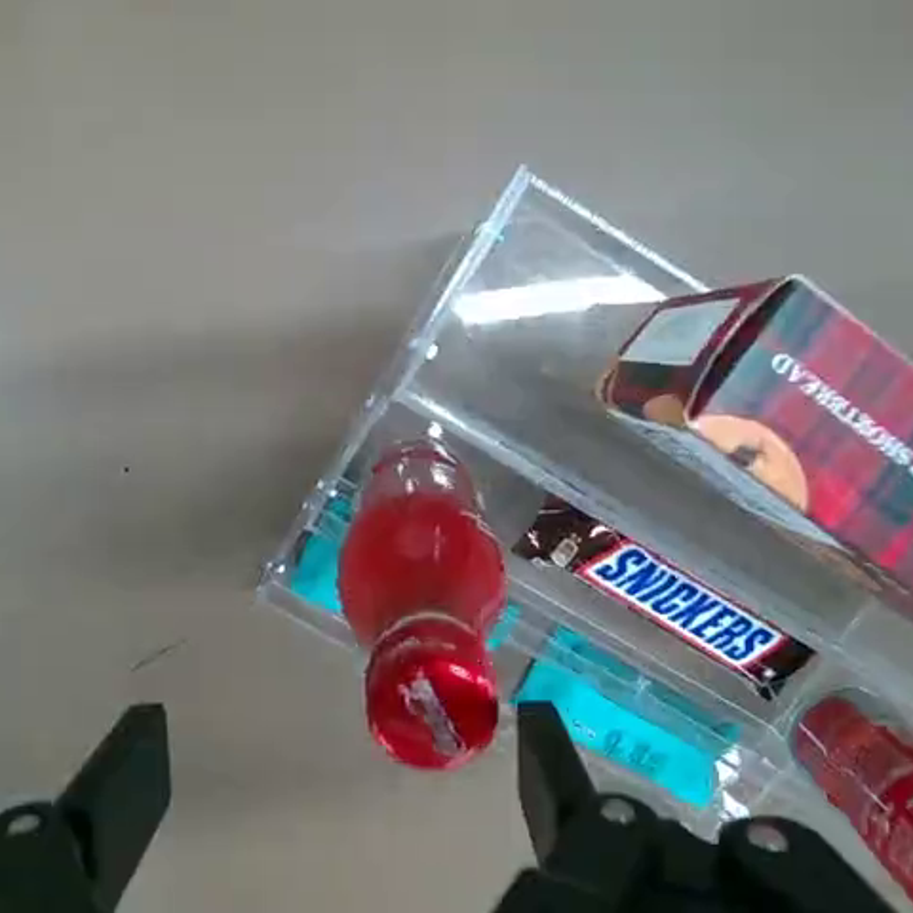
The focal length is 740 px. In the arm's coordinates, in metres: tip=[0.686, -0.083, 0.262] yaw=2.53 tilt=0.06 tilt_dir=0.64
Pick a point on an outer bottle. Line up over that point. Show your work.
Outer bottle: at (421, 552)
Spot straight below the gripper: (359, 642)
Gap right in the image ≈ 0.016 m
Gap up in the image ≈ 0.022 m
Image right, in the arm's axes = (cos(yaw), sin(yaw)) = (cos(2.53), sin(2.53)) = (-0.819, 0.574)
Image up, in the arm's axes = (-sin(yaw), cos(yaw)) = (-0.574, -0.819)
Move = gap right × image right + gap up × image up = 0.016 × (-0.819, 0.574) + 0.022 × (-0.574, -0.819) = (-0.026, -0.009) m
Goal = tip + move = (0.686, -0.083) + (-0.026, -0.009) = (0.660, -0.092) m
Length of the move = √((-0.026)² + (-0.009)²) = 0.028 m
Already lined up (within 0.02 m)? 0.028 ≥ 0.02, so no
